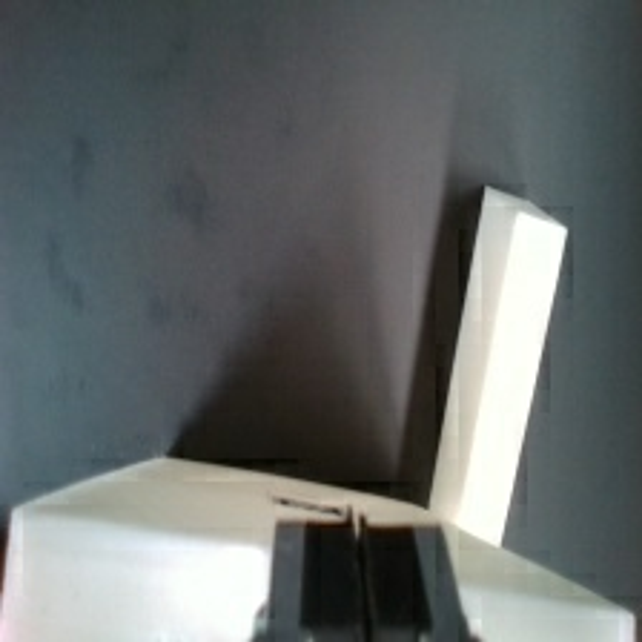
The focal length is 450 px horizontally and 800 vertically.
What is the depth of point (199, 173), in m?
0.188
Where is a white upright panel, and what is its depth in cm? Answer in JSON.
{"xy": [502, 359], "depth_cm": 18.1}
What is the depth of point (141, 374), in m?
0.202
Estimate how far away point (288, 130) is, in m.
0.187
